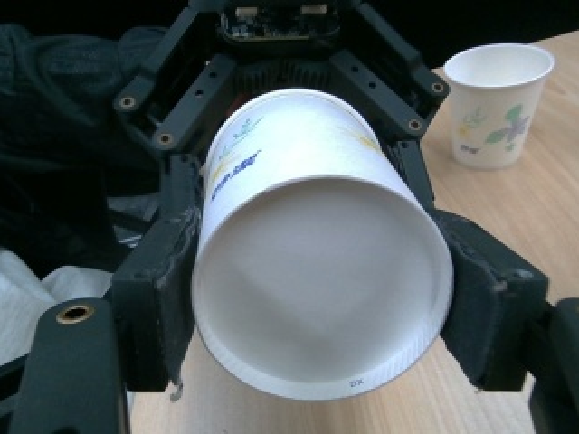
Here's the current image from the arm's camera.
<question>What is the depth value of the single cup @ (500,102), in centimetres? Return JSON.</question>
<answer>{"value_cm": 27.8}</answer>
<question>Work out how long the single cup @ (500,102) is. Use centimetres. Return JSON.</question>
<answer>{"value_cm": 9.8}</answer>
